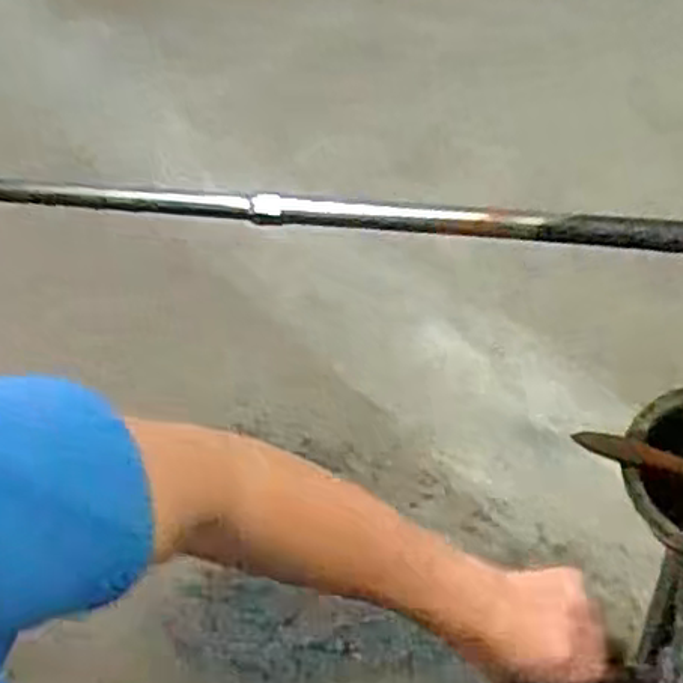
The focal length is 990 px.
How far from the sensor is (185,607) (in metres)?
1.437

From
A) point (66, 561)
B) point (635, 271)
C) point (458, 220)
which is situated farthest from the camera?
point (635, 271)

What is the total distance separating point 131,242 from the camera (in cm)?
178.6

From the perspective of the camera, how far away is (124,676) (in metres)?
1.387

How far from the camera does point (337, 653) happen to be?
1.368 metres

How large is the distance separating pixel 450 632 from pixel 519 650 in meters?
0.046

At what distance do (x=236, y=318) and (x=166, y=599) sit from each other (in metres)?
0.584

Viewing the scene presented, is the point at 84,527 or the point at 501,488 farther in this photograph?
the point at 501,488

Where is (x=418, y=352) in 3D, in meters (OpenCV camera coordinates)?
(0.143, 0.021, 1.812)

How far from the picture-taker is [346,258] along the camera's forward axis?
1.753 meters

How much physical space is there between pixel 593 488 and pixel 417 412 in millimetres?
300

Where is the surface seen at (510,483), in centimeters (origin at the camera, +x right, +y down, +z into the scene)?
(26.8, 22.5, 154.3)

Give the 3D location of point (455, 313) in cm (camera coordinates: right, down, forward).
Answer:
(20.3, -5.0, 175.9)

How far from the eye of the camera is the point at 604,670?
570 millimetres

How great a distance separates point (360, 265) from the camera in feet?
5.742

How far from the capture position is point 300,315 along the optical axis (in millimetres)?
1818

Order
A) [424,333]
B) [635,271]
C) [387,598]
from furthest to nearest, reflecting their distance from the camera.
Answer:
[424,333] → [635,271] → [387,598]

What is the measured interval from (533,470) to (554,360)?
277mm

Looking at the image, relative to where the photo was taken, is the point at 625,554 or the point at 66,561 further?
the point at 625,554

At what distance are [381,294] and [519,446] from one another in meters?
0.407

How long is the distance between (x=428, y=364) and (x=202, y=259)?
44.6 cm

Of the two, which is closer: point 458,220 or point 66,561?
point 66,561

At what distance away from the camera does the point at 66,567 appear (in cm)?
34.4
